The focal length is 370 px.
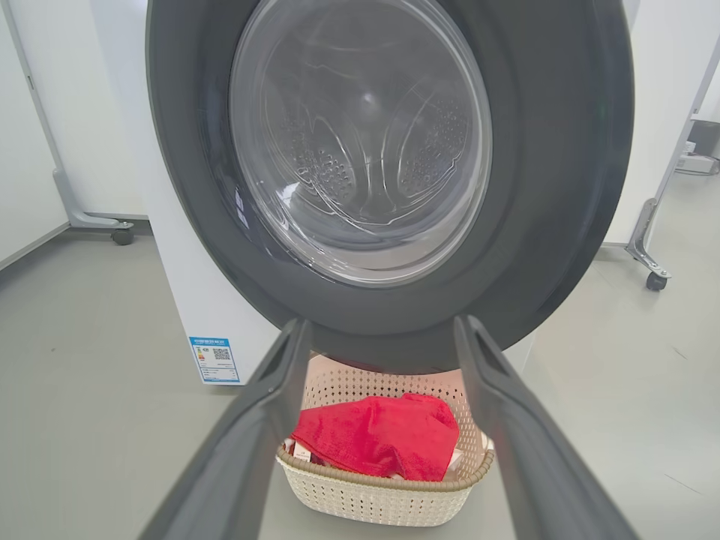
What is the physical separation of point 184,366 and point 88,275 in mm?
453

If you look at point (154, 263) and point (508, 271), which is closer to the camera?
point (508, 271)

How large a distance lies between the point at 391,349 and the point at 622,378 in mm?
791

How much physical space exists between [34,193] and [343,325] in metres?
1.030

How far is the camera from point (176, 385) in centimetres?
67.3

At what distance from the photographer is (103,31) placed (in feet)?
1.259

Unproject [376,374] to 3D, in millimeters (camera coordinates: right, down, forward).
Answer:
(28, 176, 607)

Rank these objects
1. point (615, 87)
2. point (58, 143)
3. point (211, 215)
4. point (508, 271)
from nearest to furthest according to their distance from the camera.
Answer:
1. point (615, 87)
2. point (508, 271)
3. point (211, 215)
4. point (58, 143)

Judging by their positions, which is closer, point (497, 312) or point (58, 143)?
point (497, 312)

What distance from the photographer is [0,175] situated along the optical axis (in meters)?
0.871

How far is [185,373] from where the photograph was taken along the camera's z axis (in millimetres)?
698

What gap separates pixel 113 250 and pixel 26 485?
0.716 meters

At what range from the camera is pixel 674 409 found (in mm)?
774

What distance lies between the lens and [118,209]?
3.539ft

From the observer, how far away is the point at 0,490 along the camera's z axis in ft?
1.551

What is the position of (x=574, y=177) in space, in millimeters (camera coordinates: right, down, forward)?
(152, -66, 252)

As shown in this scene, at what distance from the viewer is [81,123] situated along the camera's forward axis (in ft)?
3.129

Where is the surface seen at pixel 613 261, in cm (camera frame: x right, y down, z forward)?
(93.6, -3.3, 129.3)

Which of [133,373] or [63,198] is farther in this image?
[63,198]

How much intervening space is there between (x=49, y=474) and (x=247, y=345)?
322mm

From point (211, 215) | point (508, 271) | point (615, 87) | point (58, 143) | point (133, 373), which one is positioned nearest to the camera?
point (615, 87)

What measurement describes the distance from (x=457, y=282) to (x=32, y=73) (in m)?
1.155

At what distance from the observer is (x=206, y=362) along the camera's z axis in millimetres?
646
